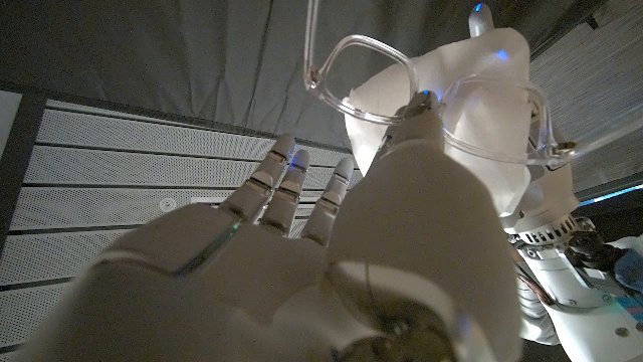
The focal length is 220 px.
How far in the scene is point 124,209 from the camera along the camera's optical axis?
1.142 m

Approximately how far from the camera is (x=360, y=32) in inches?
21.68

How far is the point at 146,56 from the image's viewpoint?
52.0cm

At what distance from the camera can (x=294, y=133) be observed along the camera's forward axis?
2.770 feet

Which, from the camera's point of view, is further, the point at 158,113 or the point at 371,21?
the point at 158,113

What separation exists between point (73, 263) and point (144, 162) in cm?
51.6

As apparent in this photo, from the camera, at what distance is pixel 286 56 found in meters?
0.571

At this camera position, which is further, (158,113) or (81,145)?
(81,145)

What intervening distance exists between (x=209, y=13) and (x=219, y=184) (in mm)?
1061

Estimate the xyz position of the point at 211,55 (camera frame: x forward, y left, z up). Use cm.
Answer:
(54.0, 27.6, 29.7)

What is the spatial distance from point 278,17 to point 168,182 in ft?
3.764

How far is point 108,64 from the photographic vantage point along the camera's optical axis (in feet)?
1.723

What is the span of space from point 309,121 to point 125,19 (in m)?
0.503

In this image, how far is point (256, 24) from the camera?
494 mm

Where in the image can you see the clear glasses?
(442,96)

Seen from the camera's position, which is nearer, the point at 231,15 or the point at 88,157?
the point at 231,15

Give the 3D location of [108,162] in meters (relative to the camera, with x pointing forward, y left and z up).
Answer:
(1.151, 1.121, 0.126)

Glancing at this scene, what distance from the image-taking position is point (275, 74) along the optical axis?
614 millimetres
